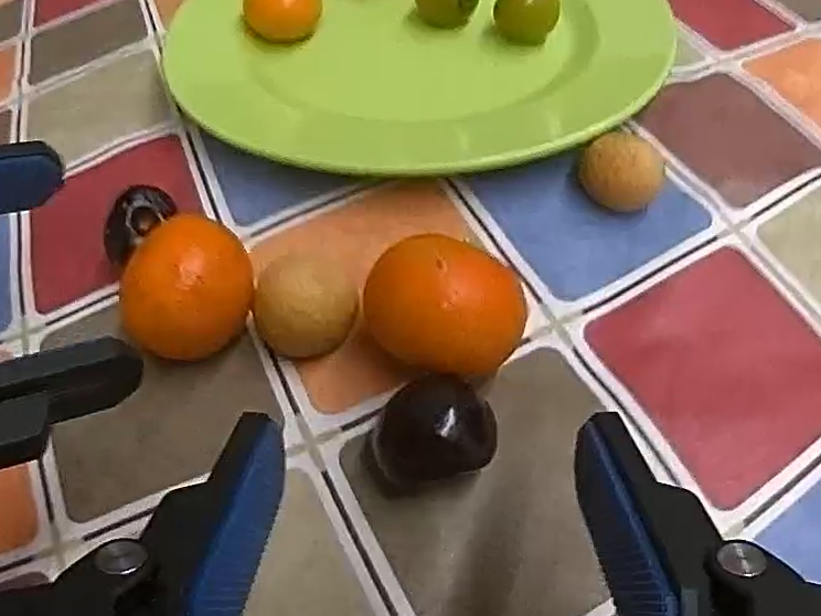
Q1. After turning the image 90 degrees counterclockwise, is the dark purple fruit near (434, 426) above or below the tan round fruit near (306, 301)?
A1. Above

Q2. Claim one: the dark purple fruit near (434, 426) sits left of the tan round fruit near (306, 301). Claim two: the dark purple fruit near (434, 426) sits right of the tan round fruit near (306, 301). Which claim is false, the first claim or the second claim?
A2. The first claim

